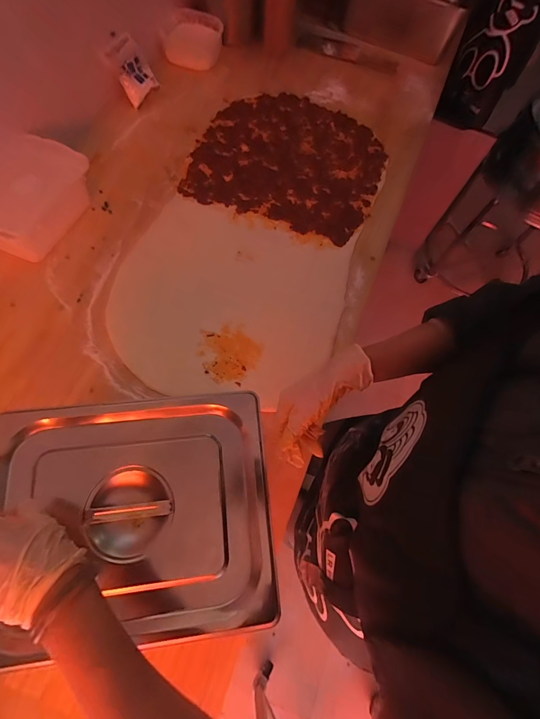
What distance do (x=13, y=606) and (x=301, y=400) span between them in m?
0.330

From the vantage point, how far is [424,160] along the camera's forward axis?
146.1 cm

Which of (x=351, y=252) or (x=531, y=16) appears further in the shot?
(x=531, y=16)

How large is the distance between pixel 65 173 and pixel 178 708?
91.8 centimetres

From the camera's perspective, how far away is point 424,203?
1.693 m

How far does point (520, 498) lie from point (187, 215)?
0.840m

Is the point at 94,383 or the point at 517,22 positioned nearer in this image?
the point at 94,383

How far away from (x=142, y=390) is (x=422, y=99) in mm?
1301

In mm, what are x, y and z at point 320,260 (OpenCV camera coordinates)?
(117, -229, 798)

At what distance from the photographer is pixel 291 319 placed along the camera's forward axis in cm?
72.7

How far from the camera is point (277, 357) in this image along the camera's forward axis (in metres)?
0.690

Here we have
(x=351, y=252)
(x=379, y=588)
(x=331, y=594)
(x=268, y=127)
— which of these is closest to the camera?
(x=379, y=588)

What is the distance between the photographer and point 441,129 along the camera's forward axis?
4.381ft

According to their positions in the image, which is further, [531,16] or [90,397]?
[531,16]

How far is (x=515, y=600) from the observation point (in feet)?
0.550

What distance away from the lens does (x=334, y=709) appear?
1.154 metres

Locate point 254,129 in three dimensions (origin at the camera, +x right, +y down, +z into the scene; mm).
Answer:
(-45, -675, 1009)

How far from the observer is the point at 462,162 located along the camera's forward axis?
4.927ft

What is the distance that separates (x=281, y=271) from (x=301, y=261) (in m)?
0.051

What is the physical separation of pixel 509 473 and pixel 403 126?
137.2cm

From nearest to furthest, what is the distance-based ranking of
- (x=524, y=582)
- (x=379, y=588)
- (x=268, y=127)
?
(x=524, y=582) < (x=379, y=588) < (x=268, y=127)

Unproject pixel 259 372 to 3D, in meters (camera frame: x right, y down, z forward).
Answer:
(-0.020, 0.025, 0.679)

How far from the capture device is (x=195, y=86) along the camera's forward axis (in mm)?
1088
